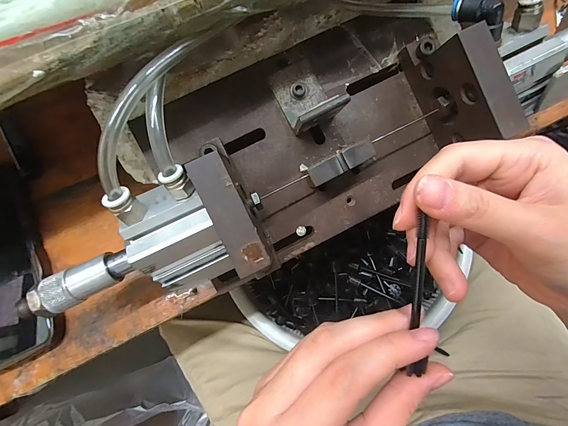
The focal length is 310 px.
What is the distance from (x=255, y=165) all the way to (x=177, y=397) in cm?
40.9

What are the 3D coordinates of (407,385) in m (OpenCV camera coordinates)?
(0.058, 0.079, 0.146)

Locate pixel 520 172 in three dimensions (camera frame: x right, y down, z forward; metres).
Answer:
(0.111, -0.019, 0.138)

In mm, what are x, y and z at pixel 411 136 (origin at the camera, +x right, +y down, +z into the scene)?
(105, -63, 246)

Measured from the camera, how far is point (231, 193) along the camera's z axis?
0.567ft

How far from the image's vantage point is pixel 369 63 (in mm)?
237

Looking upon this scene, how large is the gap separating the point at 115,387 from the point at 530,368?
0.578 metres

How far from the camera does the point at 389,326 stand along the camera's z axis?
14.6cm

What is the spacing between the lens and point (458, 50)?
17.5cm

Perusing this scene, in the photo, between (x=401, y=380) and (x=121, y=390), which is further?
(x=121, y=390)

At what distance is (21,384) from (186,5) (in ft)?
1.004

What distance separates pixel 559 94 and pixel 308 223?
0.203m

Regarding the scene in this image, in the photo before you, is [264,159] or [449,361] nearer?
[264,159]

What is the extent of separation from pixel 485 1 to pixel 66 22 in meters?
0.227

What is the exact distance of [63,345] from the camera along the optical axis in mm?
270

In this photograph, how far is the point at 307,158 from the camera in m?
0.243

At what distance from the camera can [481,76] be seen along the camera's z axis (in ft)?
0.565

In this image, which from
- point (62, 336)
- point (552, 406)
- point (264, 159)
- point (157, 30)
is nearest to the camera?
point (157, 30)

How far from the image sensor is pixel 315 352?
142 millimetres

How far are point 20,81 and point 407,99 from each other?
24.6cm

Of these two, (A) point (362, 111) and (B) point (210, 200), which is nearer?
(B) point (210, 200)

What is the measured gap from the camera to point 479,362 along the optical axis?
353 mm

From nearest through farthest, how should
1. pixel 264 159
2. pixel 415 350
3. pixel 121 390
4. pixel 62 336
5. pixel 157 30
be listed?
pixel 415 350, pixel 157 30, pixel 264 159, pixel 62 336, pixel 121 390
